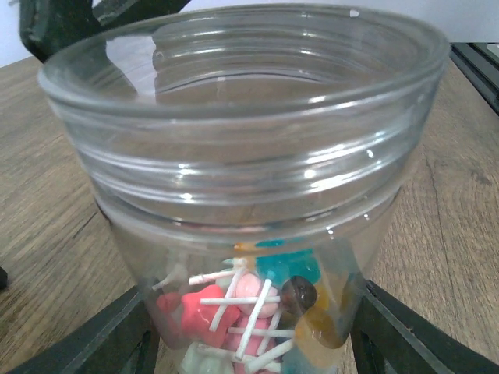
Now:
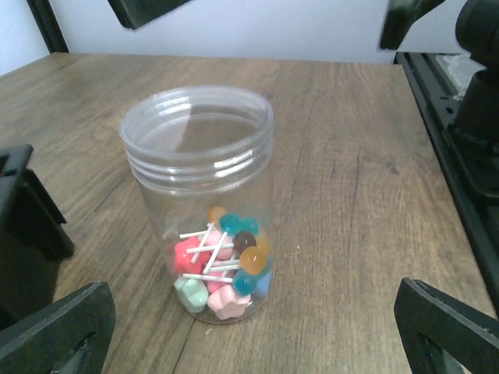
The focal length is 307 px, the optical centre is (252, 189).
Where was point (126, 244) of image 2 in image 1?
[114, 290]
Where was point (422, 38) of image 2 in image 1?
[470, 25]
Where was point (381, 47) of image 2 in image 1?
moved
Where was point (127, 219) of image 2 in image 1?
[118, 249]
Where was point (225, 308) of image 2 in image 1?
out of view
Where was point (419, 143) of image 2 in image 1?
out of view
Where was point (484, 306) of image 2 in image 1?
out of view
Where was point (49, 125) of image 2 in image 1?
[31, 125]
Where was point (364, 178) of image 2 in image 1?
[445, 191]
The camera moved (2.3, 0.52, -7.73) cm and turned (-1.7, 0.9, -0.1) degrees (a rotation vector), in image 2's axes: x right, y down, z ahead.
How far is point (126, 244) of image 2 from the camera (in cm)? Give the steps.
In image 1: (114, 290)
Lens distortion: small
Without the rotation = (114, 290) rotated by (1.7, -0.9, 0.1) degrees = (109, 280)
Parallax in y = 280 − 244 = 36 px
Pixels from centre = 280 − 189 = 91 px
Depth = (focal length × move down − pixels from centre × move ahead) ÷ parallax = (307 × 0.52 − 91 × (-7.73)) ÷ 36 = (159.64 − (-703.43)) ÷ 36 = 863.07 ÷ 36 = 24.0 cm
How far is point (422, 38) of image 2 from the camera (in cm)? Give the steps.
In image 1: (470, 25)
Lens distortion: small
Without the rotation = (470, 25) rotated by (1.7, -0.9, 0.1) degrees = (467, 15)
Parallax in x = 467 − 422 = 45 px
Pixels from centre = 467 − 252 = 215 px
Depth = (focal length × move right − pixels from centre × move ahead) ÷ parallax = (307 × 2.3 − 215 × (-7.73)) ÷ 45 = (706.1 − (-1661.95)) ÷ 45 = 2368.05 ÷ 45 = 52.6 cm
